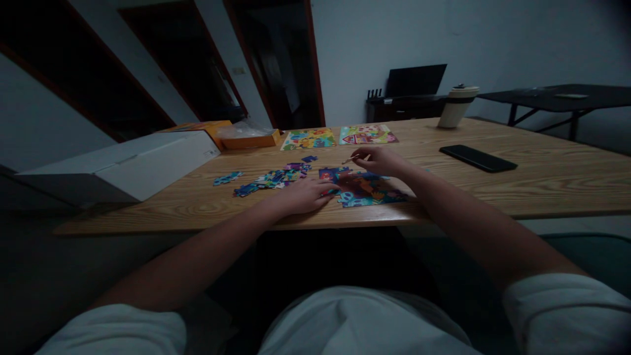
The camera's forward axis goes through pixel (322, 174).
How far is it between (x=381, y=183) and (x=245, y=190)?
0.348m

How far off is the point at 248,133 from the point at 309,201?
1.618 feet

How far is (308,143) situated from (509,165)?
62.0 cm

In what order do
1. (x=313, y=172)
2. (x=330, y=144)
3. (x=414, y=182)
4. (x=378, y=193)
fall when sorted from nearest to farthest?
(x=414, y=182), (x=378, y=193), (x=313, y=172), (x=330, y=144)

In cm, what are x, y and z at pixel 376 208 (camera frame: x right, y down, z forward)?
(10.9, 9.1, 31.8)

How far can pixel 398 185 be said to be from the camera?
14.65 inches

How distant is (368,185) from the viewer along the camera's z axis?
14.99 inches

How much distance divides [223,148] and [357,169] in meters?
0.593

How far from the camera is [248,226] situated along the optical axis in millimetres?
257

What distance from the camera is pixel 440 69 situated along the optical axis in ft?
6.558

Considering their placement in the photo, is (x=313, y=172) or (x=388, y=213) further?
(x=313, y=172)

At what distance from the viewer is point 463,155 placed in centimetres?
46.1

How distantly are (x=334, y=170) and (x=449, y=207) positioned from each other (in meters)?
0.281

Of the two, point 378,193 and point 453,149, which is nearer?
point 378,193

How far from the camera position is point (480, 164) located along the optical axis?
41.2 centimetres

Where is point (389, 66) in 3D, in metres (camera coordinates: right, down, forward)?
(0.863, -1.861, 2.022)

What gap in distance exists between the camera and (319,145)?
645 mm

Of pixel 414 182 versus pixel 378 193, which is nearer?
pixel 414 182

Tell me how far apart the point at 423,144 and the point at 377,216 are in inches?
17.14

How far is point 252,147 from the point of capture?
2.255 ft

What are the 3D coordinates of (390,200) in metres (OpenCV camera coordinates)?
(0.143, 0.073, 0.332)

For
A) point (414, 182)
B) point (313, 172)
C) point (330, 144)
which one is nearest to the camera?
point (414, 182)

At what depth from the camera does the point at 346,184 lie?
1.284 ft
